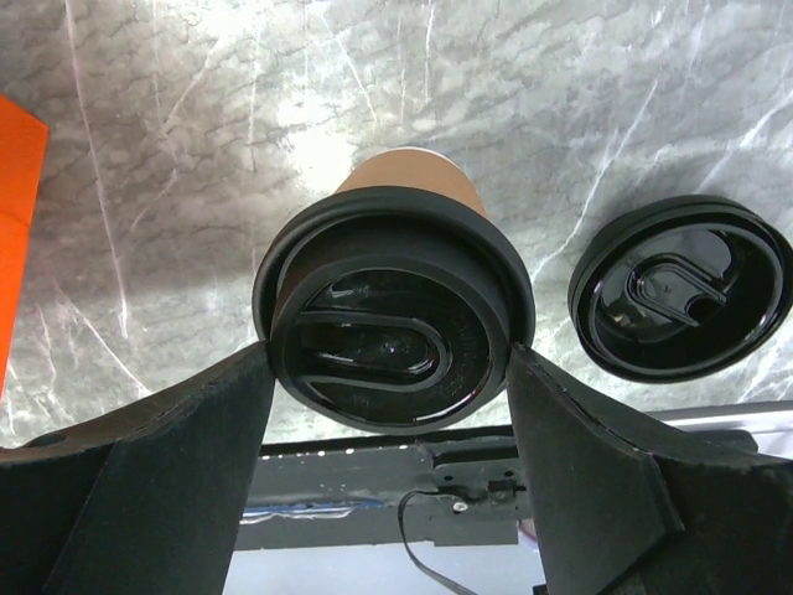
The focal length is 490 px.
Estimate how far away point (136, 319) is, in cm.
28.1
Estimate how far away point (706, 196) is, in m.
0.20
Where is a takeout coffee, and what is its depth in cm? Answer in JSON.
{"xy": [394, 298], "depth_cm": 13.6}
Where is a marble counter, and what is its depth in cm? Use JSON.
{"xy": [186, 124], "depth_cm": 21.4}
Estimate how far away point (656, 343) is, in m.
0.24
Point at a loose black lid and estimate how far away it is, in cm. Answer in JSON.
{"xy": [682, 285], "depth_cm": 22.3}
